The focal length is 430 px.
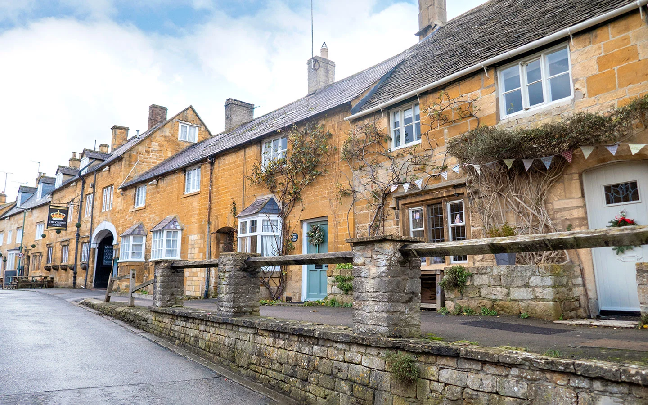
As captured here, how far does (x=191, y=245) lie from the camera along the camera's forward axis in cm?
1723

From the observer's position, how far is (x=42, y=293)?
2252cm

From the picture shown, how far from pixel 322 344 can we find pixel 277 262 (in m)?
1.58

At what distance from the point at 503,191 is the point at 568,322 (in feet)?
8.82

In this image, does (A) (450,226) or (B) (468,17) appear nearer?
(A) (450,226)

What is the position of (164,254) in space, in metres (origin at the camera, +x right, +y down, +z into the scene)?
(-6.64, 2.17, 18.03)

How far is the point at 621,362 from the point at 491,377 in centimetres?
93

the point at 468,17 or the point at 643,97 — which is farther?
the point at 468,17

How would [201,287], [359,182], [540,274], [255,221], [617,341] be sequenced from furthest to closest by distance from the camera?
[201,287] > [255,221] > [359,182] > [540,274] > [617,341]

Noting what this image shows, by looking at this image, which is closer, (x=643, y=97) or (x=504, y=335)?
(x=504, y=335)

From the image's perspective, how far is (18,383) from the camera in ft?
18.7

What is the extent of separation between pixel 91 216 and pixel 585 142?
2746cm

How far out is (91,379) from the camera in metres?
6.02

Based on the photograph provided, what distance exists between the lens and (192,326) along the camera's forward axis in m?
8.26

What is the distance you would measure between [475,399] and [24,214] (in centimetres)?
4275

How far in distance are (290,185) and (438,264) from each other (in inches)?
212

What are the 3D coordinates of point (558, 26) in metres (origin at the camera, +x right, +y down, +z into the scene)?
(4.33, -3.25, 7.99)

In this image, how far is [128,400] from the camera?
5.19m

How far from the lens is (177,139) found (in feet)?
84.1

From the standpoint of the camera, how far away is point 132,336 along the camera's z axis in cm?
934

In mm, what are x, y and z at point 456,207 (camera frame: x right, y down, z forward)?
(2831, 101, 9227)

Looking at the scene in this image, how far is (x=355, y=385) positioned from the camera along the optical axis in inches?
182

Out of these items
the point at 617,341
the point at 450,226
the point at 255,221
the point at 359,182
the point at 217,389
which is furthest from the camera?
the point at 255,221
